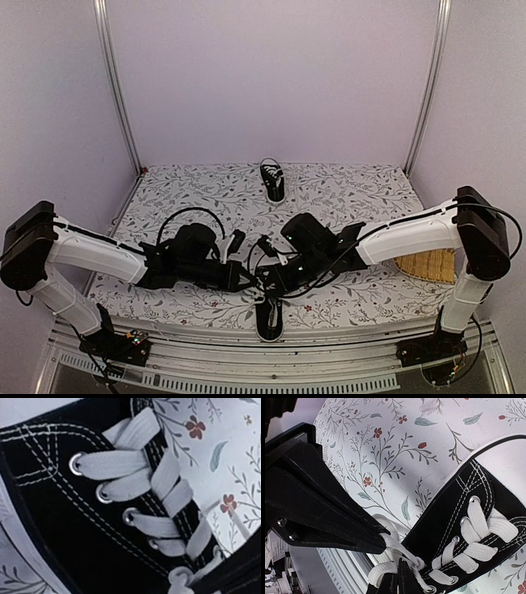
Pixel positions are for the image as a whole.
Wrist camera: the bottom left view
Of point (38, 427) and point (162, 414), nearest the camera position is point (38, 427).
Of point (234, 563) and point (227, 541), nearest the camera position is point (234, 563).
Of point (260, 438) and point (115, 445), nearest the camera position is point (115, 445).
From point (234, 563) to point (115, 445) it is 6.6 centimeters.
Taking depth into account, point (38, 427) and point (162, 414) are 10.5 centimeters apart.
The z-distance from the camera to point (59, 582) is 13.2 centimeters.
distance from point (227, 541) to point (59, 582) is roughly 14.1 centimeters
